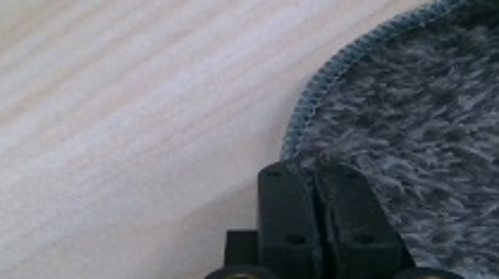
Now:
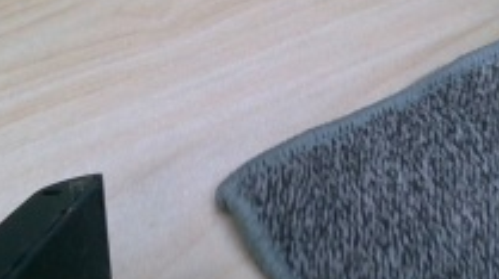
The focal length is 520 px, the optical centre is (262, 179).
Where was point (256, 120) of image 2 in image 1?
out of view
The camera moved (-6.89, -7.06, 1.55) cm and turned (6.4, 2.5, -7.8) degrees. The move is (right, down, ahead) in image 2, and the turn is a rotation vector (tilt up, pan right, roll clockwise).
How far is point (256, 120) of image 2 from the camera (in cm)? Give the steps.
Match in image 1: out of view, so can't triangulate
Estimated depth ≈ 14.5 cm
